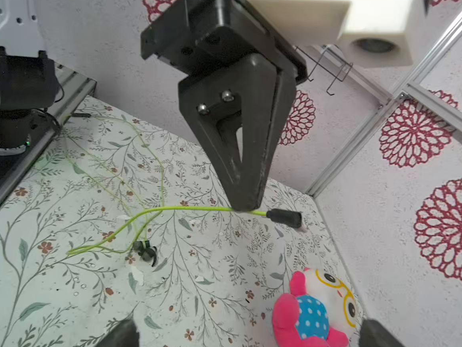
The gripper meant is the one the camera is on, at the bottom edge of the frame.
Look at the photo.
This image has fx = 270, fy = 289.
Looking at this frame, how far are the fingertips from the peach plush toy?
A) 39 centimeters
B) 19 centimeters
Answer:
A) 39 centimeters
